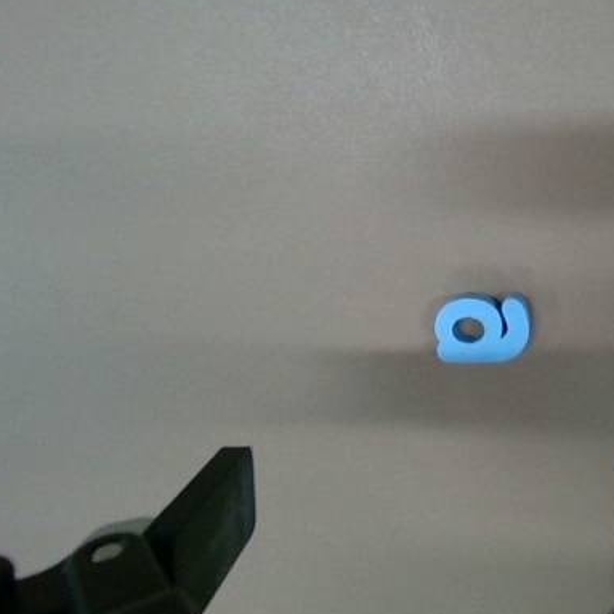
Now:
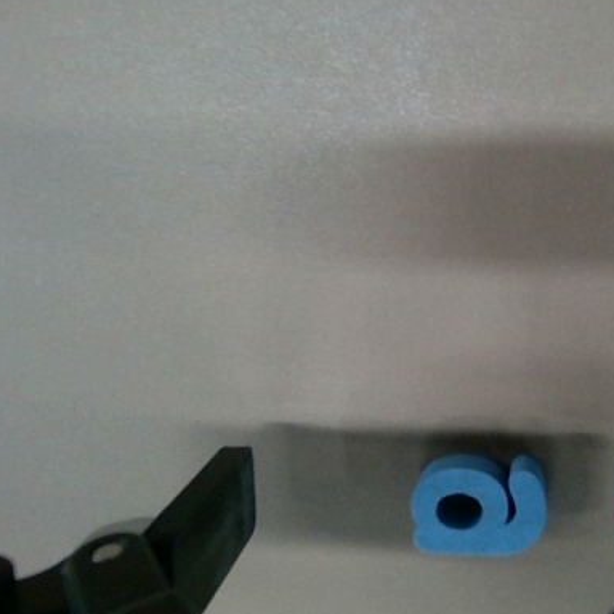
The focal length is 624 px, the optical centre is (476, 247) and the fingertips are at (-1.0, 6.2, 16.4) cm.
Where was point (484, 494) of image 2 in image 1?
[485, 317]
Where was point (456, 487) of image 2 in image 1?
[465, 313]
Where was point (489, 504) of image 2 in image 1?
[489, 324]
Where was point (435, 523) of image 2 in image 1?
[452, 339]
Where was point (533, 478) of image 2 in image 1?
[519, 304]
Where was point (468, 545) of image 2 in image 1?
[475, 353]
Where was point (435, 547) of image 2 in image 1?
[452, 355]
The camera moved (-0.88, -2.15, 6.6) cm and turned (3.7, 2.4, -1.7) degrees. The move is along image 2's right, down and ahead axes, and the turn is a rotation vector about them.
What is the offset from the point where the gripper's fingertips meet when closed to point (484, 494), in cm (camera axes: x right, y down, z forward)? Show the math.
Match in image 1: (485, 317)
Lens distortion: small
Corrected for the turn = (485, 317) rotated by (-3.7, -2.4, 1.7) degrees = (456, 358)
Parallax in y = 358 − 494 = -136 px
Pixels from centre = 358 − 247 = 111 px
Depth = (focal length × move down − pixels from centre × move ahead) / parallax = (624 × (-2.15) − 111 × 6.6) / (-136) = (-1341.6 − 732.6) / (-136) = -2074.2 / (-136) = 15.3 cm
Right of the camera = (x − centre x) × depth / focal length = (484 − 476) × 15.3 / 624 = 0.2 cm
Down from the camera = (y − centre y) × depth / focal length = (494 − 247) × 15.3 / 624 = 6.1 cm
Offset = (right, down, depth) − fingertips = (0.2, 6.1, 15.3) − (-1.0, 6.2, 16.4) = (1.2, -0.1, -1.1) cm
Is that point where the fingertips would close? yes
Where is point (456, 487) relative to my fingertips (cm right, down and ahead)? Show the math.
Match in image 1: (465, 313)
Lens distortion: small
Corrected for the turn = (465, 313) rotated by (-3.7, -2.4, 1.7) degrees = (436, 353)
Parallax in y = 353 − 487 = -134 px
Pixels from centre = 353 − 247 = 106 px
Depth = (focal length × move down − pixels from centre × move ahead) / parallax = (624 × (-2.15) − 106 × 6.6) / (-134) = (-1341.6 − 699.6) / (-134) = -2041.2 / (-134) = 15.2 cm
Right of the camera = (x − centre x) × depth / focal length = (456 − 476) × 15.2 / 624 = -0.5 cm
Down from the camera = (y − centre y) × depth / focal length = (487 − 247) × 15.2 / 624 = 5.8 cm
Offset = (right, down, depth) − fingertips = (-0.5, 5.8, 15.2) − (-1.0, 6.2, 16.4) = (0.5, -0.4, -1.2) cm
Is that point where the fingertips would close? yes
